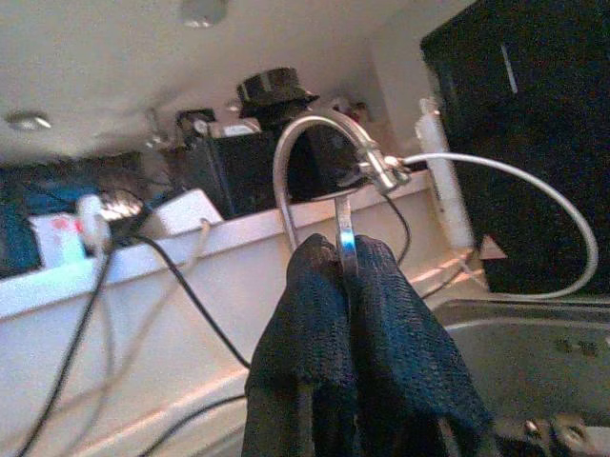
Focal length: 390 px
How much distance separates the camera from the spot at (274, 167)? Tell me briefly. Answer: Around 49.6 cm.
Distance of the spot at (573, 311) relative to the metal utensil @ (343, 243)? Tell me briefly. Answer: Somewhere around 55.1 cm.
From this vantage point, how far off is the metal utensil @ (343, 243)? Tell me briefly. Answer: Somewhere near 8.1 cm.
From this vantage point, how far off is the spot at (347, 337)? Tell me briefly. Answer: Somewhere near 6.5 cm.
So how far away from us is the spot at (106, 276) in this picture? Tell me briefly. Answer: 40.6 cm from the camera.
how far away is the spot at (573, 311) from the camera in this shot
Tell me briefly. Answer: Somewhere near 50.2 cm.
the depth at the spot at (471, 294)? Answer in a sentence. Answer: It's 66.1 cm away.
